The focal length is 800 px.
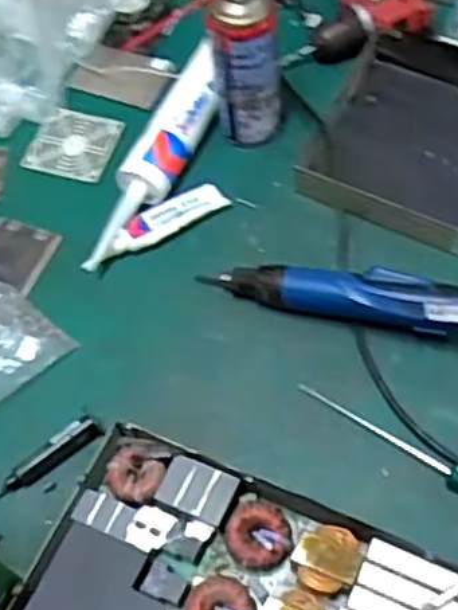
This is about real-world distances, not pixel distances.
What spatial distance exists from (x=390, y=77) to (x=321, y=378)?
0.373 meters

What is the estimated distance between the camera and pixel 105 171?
84.7cm

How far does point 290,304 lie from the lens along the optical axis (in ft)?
2.375

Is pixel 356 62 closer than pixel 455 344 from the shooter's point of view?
No

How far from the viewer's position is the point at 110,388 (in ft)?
2.337

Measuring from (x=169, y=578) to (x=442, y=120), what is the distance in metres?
0.532

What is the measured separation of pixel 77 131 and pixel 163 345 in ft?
0.906

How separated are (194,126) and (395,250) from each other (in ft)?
0.774

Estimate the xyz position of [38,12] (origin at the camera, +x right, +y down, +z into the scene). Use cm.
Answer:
(-20.4, -31.3, 88.4)

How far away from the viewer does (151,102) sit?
892 mm

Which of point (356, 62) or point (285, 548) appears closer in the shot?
point (285, 548)

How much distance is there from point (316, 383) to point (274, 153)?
0.258m

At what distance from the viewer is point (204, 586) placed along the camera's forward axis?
1.995 feet

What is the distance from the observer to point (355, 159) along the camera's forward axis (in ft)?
2.562

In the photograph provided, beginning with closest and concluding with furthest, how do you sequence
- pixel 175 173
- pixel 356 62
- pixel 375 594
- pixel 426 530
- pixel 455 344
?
pixel 375 594, pixel 426 530, pixel 455 344, pixel 175 173, pixel 356 62

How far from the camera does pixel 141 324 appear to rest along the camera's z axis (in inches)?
29.09

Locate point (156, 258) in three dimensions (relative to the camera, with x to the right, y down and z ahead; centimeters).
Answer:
(-6.9, -4.4, 77.4)

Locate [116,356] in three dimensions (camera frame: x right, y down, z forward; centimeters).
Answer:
(-10.1, 4.7, 72.9)

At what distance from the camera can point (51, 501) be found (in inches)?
26.45

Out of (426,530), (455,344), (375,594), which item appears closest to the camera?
(375,594)

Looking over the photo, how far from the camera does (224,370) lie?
717 mm

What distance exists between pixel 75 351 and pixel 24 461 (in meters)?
0.110
